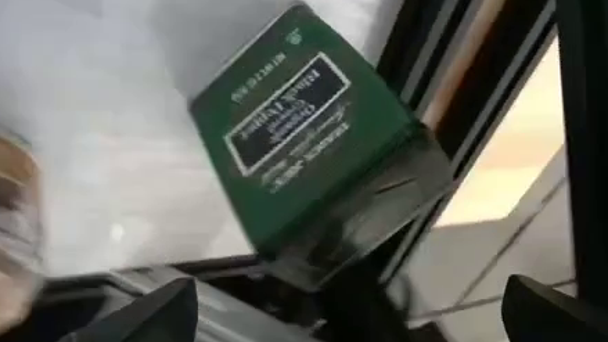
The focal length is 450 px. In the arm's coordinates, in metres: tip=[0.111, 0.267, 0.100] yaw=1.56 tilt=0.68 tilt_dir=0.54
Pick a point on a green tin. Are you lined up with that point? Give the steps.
Green tin: at (320, 137)
Spot straight below the gripper: (253, 102)
Error right in the image ≈ 0.014 m
Error up in the image ≈ 0.000 m
Image right, in the arm's axes = (cos(yaw), sin(yaw)) = (cos(1.56), sin(1.56)) = (0.011, 1.000)
Image up, in the arm's axes = (-sin(yaw), cos(yaw)) = (-1.000, 0.011)
Move = error right · image right + error up · image up = 0.014 · (0.011, 1.000) + 0.000 · (-1.000, 0.011) = (0.000, 0.014) m
New position = tip + move = (0.111, 0.267) + (0.000, 0.014) = (0.111, 0.281) m
Length of the move = √(0.000² + 0.014²) = 0.014 m
Lined up (within 0.02 m)? 0.014 < 0.02, so yes
